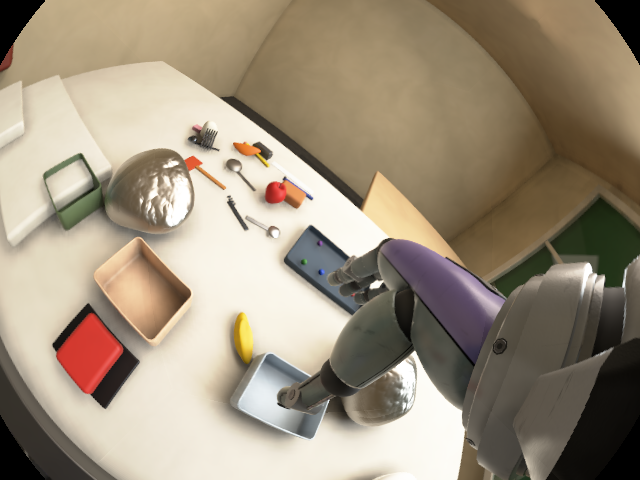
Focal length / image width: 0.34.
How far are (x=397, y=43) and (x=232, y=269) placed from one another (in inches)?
103.51

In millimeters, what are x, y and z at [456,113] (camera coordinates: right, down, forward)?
(1478, -1370, 1781)

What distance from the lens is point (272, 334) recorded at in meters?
0.353

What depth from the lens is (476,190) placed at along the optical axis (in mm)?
2147

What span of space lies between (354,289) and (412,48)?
263.5cm

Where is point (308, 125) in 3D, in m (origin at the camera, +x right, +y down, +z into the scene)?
(-0.142, -1.409, 2.452)

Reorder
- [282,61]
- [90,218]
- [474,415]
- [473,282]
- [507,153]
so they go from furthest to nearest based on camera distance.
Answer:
1. [282,61]
2. [507,153]
3. [90,218]
4. [473,282]
5. [474,415]

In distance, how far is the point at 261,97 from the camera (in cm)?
239.5

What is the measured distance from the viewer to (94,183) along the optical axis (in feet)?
0.799

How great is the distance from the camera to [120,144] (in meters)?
0.337

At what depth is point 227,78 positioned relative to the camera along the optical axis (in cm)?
206.3

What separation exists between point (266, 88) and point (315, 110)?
751mm

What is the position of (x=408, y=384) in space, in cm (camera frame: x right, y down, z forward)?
(15.3, 25.0, 30.2)

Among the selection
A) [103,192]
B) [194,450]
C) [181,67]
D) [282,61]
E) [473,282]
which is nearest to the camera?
[473,282]

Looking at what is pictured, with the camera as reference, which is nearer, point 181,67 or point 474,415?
point 474,415

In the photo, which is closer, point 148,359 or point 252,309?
point 148,359

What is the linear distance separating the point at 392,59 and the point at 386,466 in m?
2.866

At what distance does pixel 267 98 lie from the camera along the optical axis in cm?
238.4

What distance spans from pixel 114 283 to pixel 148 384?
0.158m

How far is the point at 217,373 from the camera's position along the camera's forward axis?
0.854ft

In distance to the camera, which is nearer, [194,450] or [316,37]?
[194,450]

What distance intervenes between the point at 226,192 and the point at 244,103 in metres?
2.822

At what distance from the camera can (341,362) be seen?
0.082 metres
